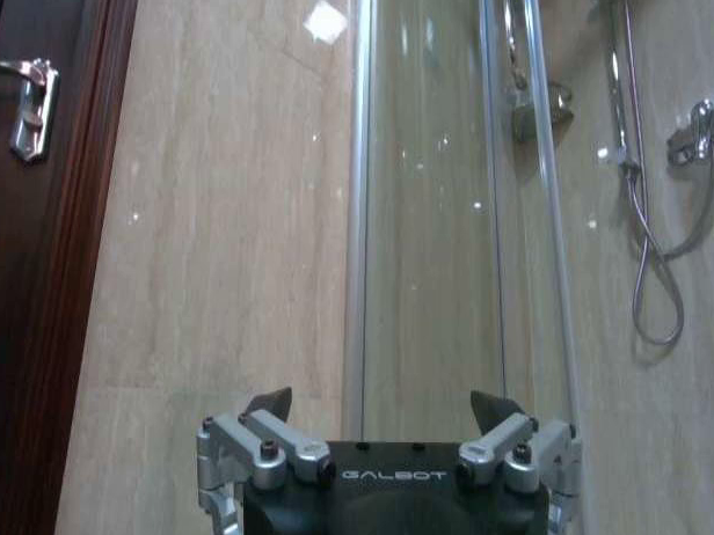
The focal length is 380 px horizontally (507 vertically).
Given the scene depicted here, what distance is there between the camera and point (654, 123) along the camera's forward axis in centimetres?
119.7

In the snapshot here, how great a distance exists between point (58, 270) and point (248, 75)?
458 mm

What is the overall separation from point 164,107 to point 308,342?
439mm

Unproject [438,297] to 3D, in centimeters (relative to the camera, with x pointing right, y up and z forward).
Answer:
(15.5, -4.0, 70.9)

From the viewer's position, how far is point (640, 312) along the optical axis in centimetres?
113.7

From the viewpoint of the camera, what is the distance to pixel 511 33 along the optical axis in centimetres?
67.0

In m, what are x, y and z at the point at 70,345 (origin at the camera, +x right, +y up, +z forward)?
(-0.419, -0.086, 0.557)

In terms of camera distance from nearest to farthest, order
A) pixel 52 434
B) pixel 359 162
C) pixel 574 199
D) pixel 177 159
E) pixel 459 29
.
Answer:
pixel 52 434
pixel 177 159
pixel 459 29
pixel 359 162
pixel 574 199

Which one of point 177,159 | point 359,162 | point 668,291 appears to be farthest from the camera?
point 668,291

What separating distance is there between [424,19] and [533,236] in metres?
0.493

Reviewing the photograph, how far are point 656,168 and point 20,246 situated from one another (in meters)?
1.608

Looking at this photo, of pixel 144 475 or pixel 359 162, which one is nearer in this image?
pixel 144 475

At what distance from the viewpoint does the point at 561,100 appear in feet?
4.602

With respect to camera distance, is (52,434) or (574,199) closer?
(52,434)

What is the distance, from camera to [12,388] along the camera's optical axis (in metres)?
0.544

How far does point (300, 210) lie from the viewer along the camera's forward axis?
85.0cm

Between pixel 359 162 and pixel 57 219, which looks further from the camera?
pixel 359 162

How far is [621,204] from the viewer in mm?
1229

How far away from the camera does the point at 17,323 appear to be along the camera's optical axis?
0.603 meters

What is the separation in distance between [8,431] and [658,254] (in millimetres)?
1535

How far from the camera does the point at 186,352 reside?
66.2 cm

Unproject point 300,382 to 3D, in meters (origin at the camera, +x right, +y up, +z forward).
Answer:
(-0.115, -0.177, 0.782)

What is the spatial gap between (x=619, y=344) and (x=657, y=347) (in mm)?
98
